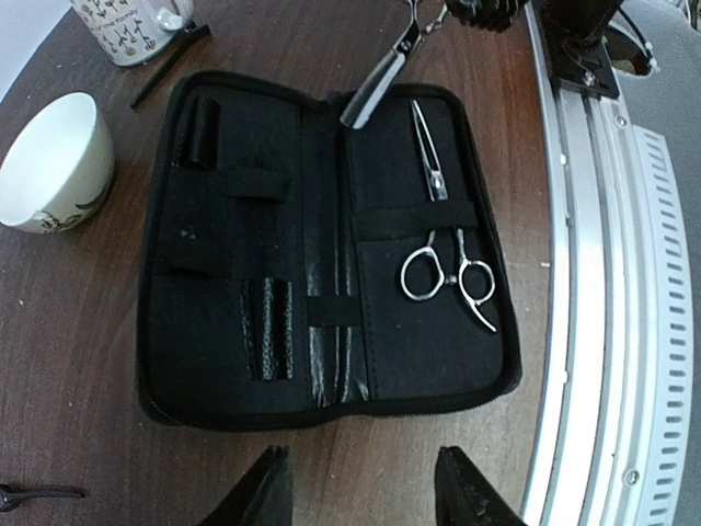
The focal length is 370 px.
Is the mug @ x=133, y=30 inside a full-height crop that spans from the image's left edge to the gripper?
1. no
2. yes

2

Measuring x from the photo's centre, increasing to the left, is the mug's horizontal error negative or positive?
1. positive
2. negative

1

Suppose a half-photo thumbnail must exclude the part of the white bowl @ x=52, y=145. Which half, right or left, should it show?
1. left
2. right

2

